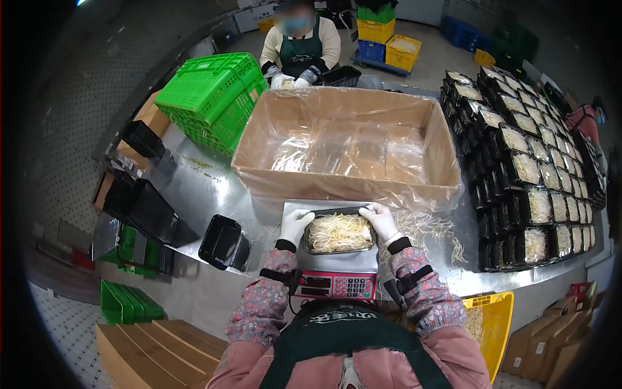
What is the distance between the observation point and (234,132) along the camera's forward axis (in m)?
0.758

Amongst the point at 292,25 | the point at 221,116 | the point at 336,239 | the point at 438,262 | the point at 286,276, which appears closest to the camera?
the point at 286,276

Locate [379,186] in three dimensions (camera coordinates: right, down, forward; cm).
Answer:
(17.4, -1.5, 55.0)

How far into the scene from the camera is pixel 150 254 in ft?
3.577

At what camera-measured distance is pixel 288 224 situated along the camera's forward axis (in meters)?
0.512

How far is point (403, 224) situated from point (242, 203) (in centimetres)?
62.4

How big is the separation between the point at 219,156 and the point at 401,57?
2370 millimetres

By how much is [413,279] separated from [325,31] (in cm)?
116.0

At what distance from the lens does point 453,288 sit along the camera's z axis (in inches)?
20.99

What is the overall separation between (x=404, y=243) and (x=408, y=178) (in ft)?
1.117

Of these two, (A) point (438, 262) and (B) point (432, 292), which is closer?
(B) point (432, 292)

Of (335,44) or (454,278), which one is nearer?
(454,278)

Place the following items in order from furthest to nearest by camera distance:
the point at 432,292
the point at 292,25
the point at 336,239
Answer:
the point at 292,25 > the point at 336,239 > the point at 432,292

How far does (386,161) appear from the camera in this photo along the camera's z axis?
0.764 metres

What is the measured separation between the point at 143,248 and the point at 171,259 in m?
0.467

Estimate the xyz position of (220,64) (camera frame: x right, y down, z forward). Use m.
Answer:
(-0.394, -0.511, 0.606)

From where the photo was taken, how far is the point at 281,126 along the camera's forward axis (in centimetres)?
90.4

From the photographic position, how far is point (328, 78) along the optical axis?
84.8 cm

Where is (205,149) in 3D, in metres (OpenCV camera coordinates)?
(-0.608, -0.227, 0.929)

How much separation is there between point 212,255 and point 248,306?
379 millimetres

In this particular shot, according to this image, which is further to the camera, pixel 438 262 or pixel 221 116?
pixel 221 116

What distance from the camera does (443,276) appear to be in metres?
0.559

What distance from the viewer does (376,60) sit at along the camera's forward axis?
2.158 m
